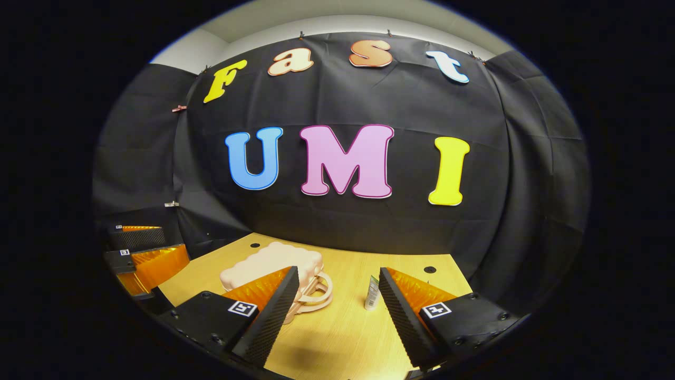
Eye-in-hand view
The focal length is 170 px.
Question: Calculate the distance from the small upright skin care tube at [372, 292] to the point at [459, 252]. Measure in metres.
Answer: 0.541 m

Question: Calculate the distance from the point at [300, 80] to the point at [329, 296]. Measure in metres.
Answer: 0.911 m

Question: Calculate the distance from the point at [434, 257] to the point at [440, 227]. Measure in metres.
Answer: 0.178 m

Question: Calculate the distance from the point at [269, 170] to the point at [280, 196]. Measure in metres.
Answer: 0.134 m

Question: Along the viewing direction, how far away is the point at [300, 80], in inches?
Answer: 21.7 in

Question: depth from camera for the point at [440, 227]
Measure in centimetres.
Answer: 60.6 cm

